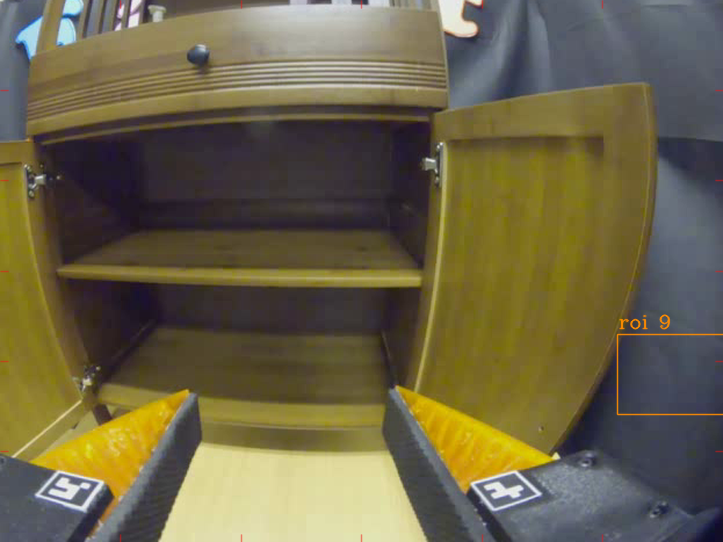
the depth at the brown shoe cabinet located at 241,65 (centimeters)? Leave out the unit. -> 34.7
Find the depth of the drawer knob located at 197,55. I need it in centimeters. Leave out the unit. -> 32.3
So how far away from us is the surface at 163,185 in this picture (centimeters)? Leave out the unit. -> 70.7
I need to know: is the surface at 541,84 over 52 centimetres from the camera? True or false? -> True.
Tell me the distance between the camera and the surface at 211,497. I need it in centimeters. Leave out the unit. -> 45.1
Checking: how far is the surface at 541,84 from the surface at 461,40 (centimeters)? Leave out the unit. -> 31.0
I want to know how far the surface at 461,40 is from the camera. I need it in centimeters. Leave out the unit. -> 87.7
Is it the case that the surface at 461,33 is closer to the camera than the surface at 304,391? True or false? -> False.
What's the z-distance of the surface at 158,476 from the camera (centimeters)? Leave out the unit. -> 8.4
